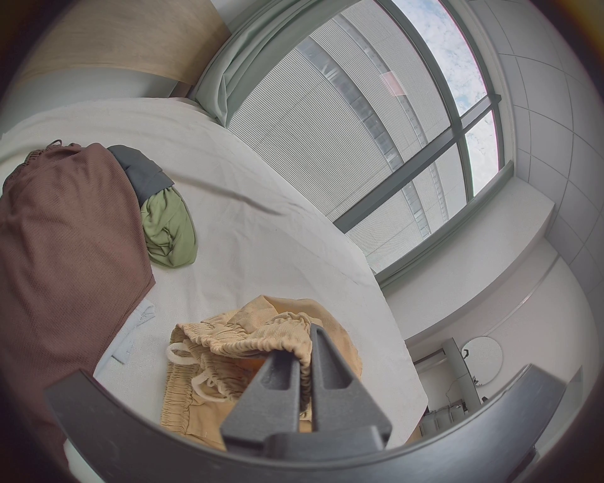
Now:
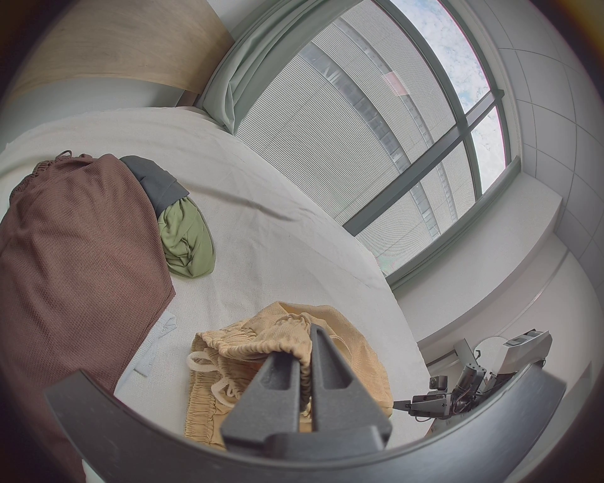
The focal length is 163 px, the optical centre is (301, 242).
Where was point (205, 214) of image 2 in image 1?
[190, 205]
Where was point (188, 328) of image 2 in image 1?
[167, 317]
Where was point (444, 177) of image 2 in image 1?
[437, 178]
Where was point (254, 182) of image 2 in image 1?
[244, 175]
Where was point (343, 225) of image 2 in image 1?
[334, 222]
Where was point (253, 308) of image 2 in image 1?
[234, 300]
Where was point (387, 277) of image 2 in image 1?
[376, 275]
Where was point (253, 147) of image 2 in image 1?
[245, 140]
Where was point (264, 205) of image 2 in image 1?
[252, 198]
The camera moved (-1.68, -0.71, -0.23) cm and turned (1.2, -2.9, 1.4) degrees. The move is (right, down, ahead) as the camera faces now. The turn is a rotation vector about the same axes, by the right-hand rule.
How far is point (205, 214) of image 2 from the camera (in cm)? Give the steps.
In image 1: (190, 205)
Lens distortion: too large to triangulate
Depth ≈ 32.4 cm
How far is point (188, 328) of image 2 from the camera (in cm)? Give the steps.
In image 1: (167, 317)
Lens distortion: too large to triangulate
Depth ≈ 17.3 cm
